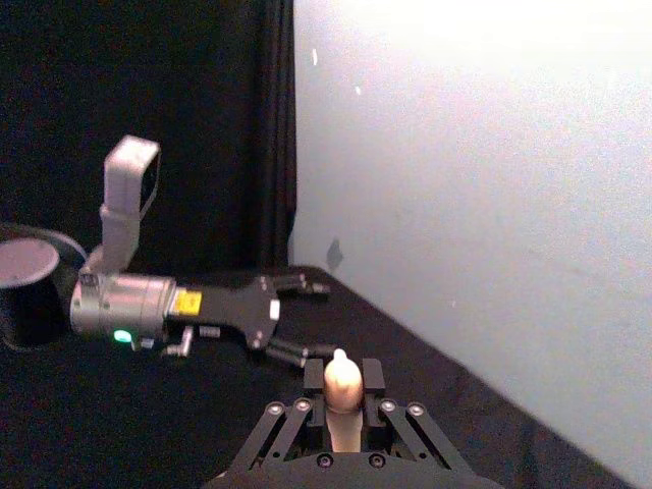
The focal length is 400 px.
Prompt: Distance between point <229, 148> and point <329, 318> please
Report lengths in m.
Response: 0.510

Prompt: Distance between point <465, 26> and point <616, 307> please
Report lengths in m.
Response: 0.368

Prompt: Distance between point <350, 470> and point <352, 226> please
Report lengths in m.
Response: 0.687

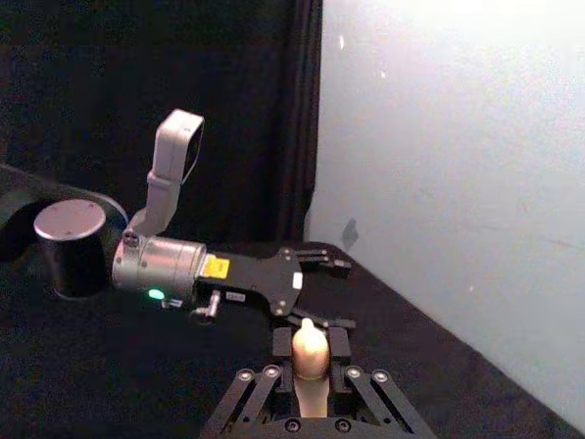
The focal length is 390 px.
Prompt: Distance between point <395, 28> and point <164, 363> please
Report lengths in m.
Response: 0.641

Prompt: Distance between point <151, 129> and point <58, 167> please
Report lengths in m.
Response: 0.216

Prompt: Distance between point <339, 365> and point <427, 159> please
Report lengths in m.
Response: 0.526

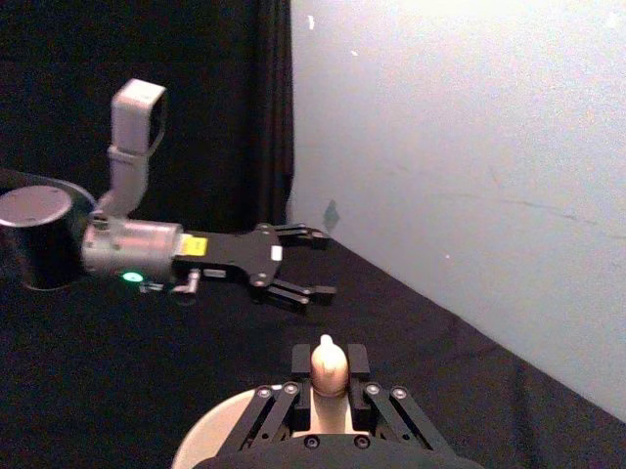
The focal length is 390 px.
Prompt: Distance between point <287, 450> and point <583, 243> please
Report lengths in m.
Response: 0.407

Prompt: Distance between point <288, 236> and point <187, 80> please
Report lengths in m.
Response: 0.652

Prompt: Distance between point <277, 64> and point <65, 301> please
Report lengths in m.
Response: 0.691

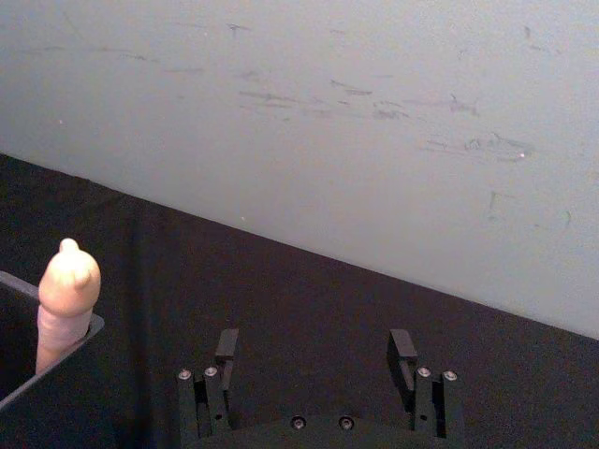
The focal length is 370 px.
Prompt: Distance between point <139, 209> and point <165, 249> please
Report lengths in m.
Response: 0.097

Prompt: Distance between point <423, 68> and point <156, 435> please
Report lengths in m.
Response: 0.339

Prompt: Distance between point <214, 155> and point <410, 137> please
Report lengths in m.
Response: 0.219

